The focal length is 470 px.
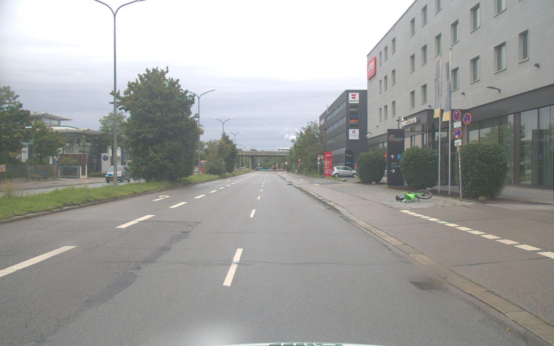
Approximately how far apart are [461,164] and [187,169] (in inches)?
1054

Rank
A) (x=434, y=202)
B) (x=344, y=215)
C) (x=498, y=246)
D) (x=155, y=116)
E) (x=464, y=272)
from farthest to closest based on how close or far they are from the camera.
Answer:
(x=155, y=116), (x=434, y=202), (x=344, y=215), (x=498, y=246), (x=464, y=272)

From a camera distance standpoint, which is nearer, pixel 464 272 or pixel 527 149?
pixel 464 272

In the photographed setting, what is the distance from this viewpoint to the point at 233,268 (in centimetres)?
721

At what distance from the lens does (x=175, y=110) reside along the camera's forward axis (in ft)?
109

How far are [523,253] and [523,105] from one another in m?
18.9

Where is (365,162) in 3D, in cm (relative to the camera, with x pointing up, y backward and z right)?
(63, -3913, 706)

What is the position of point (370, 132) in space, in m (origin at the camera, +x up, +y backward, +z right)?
(4.62, -59.60, 11.43)

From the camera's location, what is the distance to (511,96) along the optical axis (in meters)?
25.2

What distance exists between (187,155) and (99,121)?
152 ft

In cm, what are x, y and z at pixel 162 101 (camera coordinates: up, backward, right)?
(454, -3232, -823)

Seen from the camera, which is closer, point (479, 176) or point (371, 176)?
point (479, 176)

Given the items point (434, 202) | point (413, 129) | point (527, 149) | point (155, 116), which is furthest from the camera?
point (413, 129)

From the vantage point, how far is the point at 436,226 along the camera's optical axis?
11.3 m

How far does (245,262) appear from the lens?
304 inches

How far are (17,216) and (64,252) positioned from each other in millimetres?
5603

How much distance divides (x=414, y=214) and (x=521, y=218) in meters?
3.15

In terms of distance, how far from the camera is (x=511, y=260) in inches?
292

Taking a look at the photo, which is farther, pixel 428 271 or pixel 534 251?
pixel 534 251

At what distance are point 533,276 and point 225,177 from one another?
6746 centimetres

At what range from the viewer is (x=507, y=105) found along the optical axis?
25.5 m

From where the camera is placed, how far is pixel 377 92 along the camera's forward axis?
5573 cm

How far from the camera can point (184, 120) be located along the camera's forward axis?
34678 millimetres
